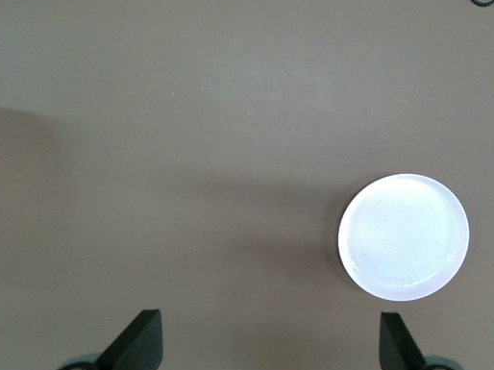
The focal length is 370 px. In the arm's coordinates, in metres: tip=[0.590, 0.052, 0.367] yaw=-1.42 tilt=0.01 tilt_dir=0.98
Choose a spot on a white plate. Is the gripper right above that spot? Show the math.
White plate: pixel (405, 232)
Going straight down, the gripper lands at: (290, 198)
Gap right in the picture ≈ 0.164 m
Gap up in the picture ≈ -0.051 m
Picture right, in the arm's axes = (cos(yaw), sin(yaw)) = (cos(-1.42), sin(-1.42)) = (0.150, -0.989)
Picture up, in the arm's axes = (-sin(yaw), cos(yaw)) = (0.989, 0.150)
Move = gap right × picture right + gap up × picture up = 0.164 × (0.150, -0.989) + (-0.051) × (0.989, 0.150) = (-0.026, -0.170) m
Target = tip + move = (0.590, 0.052) + (-0.026, -0.170) = (0.564, -0.118) m
Length of the move = √((-0.026)² + (-0.170)²) = 0.172 m
Lined up (within 0.02 m)? 0.172 ≥ 0.02, so no
